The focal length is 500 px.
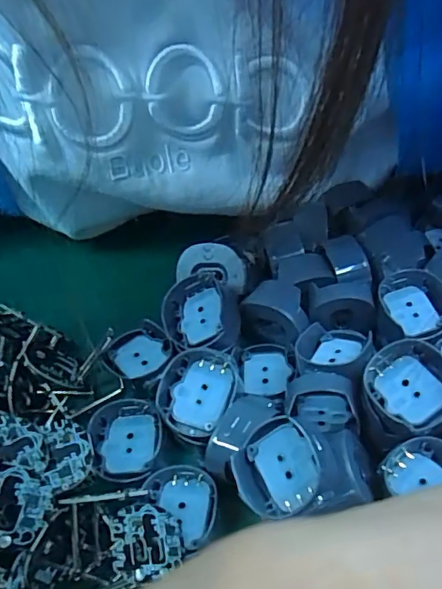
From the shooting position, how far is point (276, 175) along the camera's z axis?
0.213 m

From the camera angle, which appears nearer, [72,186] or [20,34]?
[20,34]

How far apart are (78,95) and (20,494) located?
12.7 centimetres

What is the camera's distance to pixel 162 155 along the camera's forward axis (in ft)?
0.691

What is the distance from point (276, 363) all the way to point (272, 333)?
12 mm

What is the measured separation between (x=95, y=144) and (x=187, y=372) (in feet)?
0.283

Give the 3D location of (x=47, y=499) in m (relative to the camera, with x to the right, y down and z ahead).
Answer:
(-0.048, 0.059, 0.143)

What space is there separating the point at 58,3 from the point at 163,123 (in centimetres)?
4.3

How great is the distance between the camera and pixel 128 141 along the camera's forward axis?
204 mm

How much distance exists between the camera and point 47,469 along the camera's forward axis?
0.491 ft

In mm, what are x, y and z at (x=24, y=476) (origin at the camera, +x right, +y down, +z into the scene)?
(-54, 52, 145)

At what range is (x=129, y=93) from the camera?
0.647 ft

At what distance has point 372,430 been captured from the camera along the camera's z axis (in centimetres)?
14.6

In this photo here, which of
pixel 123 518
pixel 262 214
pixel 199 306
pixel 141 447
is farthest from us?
pixel 262 214

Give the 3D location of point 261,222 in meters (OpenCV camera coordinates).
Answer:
(0.018, -0.027, 0.216)

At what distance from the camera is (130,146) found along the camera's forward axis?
205 mm

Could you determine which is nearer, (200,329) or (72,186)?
(200,329)

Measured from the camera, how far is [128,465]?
0.167 meters

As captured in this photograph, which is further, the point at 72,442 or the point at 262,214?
the point at 262,214

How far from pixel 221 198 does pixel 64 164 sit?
5.7 centimetres

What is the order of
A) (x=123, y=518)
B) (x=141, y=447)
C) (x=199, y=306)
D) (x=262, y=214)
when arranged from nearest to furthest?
(x=123, y=518), (x=141, y=447), (x=199, y=306), (x=262, y=214)

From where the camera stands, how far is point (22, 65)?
7.14 inches
